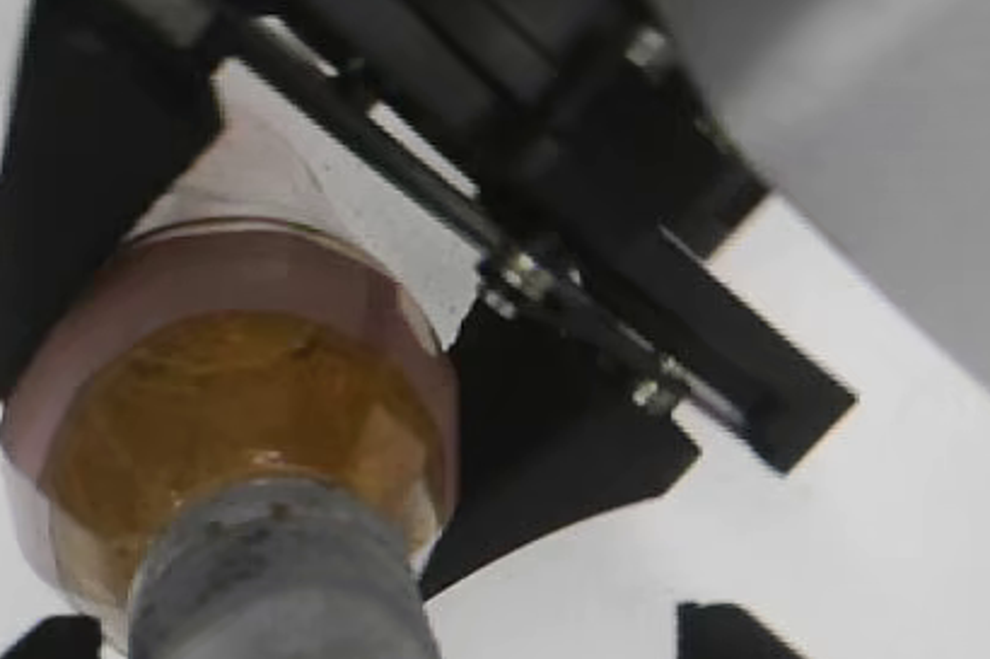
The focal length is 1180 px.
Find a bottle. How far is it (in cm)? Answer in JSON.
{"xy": [228, 430], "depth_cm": 13.7}
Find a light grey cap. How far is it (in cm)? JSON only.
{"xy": [283, 645], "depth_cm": 10.7}
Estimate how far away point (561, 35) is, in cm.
12.7
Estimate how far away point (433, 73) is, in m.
0.13
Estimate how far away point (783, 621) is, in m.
0.40
